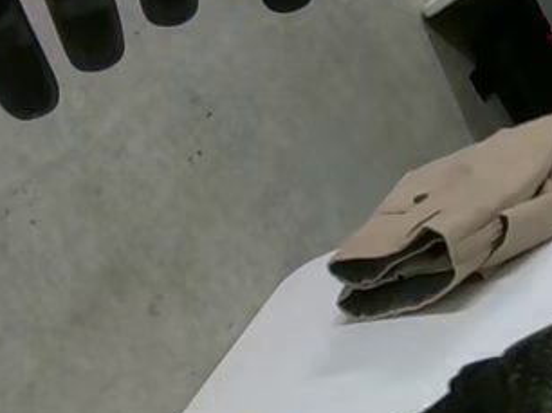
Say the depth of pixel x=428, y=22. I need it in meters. 1.754
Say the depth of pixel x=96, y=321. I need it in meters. 0.750
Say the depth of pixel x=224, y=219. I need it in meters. 0.960
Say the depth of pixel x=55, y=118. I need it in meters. 0.818
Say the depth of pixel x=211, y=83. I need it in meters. 1.051
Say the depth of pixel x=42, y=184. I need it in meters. 0.770
